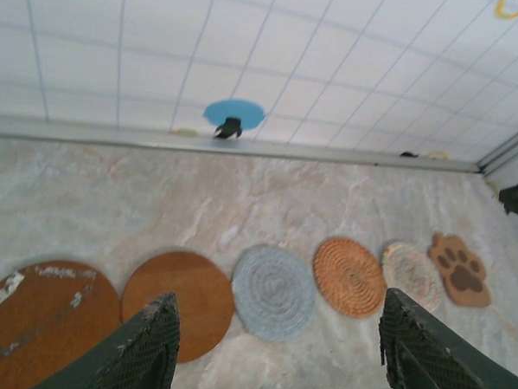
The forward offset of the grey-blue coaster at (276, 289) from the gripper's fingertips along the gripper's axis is 0.22 m.
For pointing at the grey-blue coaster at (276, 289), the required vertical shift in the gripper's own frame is down.
